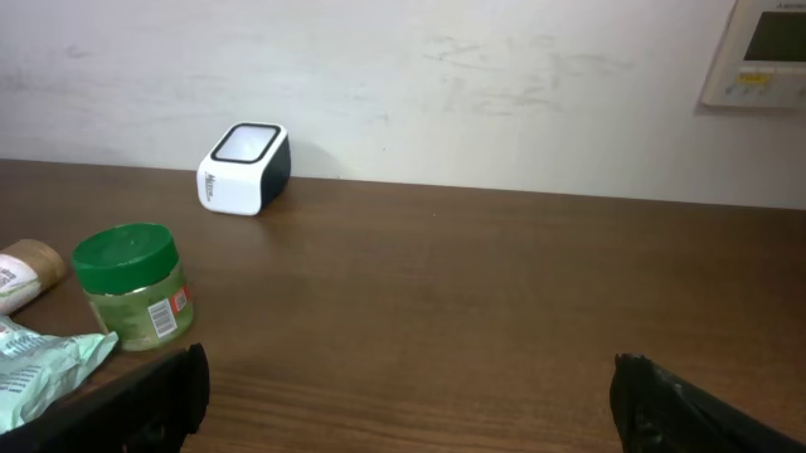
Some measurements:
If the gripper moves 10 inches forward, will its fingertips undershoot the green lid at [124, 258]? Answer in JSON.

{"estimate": false}

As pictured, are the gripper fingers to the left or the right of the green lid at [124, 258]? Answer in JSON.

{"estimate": "right"}

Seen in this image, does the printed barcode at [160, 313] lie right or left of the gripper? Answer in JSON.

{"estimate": "left"}

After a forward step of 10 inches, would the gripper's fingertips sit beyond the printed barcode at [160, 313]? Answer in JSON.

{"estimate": true}

